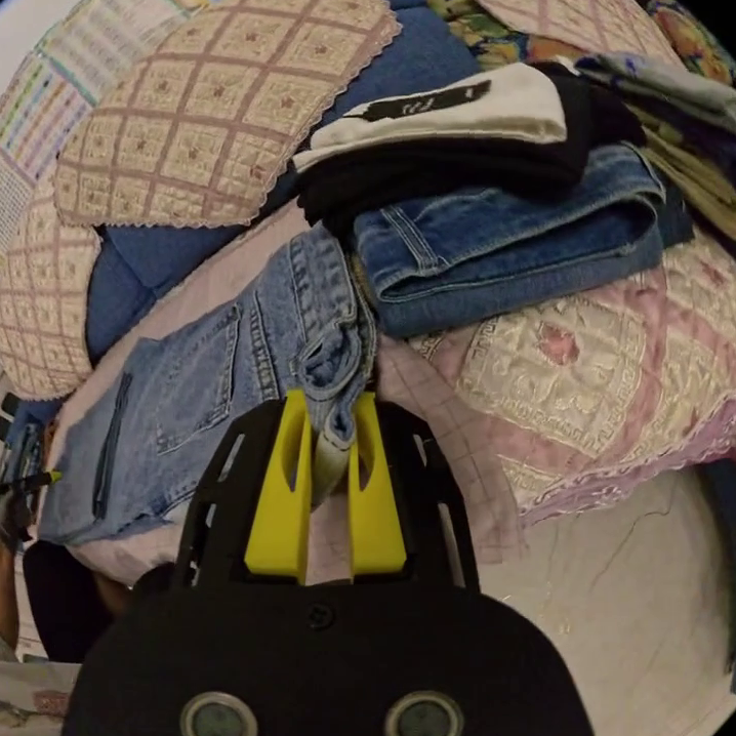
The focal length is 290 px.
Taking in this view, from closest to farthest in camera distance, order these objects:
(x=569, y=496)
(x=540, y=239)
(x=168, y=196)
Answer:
(x=540, y=239) < (x=569, y=496) < (x=168, y=196)

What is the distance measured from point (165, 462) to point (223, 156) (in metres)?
0.793

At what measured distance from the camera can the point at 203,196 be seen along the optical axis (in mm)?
677

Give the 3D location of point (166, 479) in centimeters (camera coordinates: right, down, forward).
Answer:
(-29.5, 15.9, 33.8)

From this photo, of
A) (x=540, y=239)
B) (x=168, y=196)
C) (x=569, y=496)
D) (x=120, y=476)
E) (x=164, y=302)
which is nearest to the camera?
(x=540, y=239)

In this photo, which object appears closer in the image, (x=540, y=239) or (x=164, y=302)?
(x=540, y=239)

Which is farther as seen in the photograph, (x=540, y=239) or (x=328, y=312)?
(x=328, y=312)

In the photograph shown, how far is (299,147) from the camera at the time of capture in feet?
2.092

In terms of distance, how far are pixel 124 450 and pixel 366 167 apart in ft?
2.185

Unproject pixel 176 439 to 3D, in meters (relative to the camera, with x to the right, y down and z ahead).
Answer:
(-0.293, 0.105, 0.373)

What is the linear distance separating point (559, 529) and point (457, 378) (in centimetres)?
85.7

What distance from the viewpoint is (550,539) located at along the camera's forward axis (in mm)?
727

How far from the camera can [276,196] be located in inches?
28.68

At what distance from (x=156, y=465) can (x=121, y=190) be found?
925 millimetres

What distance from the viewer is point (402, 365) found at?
28.4 cm

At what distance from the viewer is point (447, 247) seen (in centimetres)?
25.0

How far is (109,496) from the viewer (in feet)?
1.351

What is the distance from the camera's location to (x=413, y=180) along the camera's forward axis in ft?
0.862

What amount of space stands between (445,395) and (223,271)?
0.698 metres

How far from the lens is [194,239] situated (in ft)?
2.503

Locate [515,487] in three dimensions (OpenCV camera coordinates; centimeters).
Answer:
(15.0, 11.6, 25.5)

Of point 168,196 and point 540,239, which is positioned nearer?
point 540,239

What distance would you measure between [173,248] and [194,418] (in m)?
0.718
